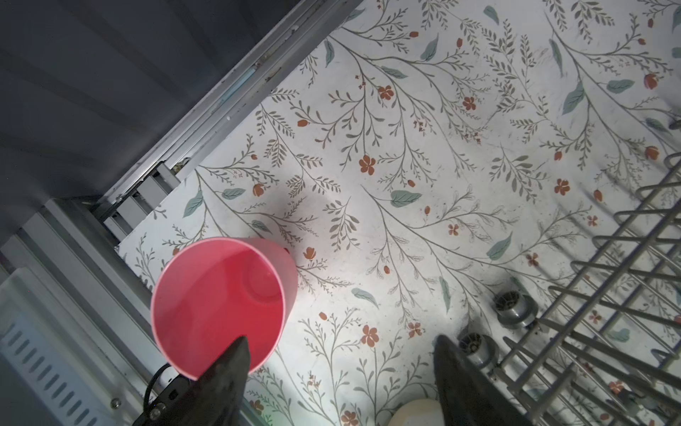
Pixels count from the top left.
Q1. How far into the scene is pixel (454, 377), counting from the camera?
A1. around 0.077 meters

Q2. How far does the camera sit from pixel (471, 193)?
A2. around 0.251 meters

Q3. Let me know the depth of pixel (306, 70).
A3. around 0.255 meters

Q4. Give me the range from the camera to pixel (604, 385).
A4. around 0.235 meters

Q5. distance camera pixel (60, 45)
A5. around 0.173 meters

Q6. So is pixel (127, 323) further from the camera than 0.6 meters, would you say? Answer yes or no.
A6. no

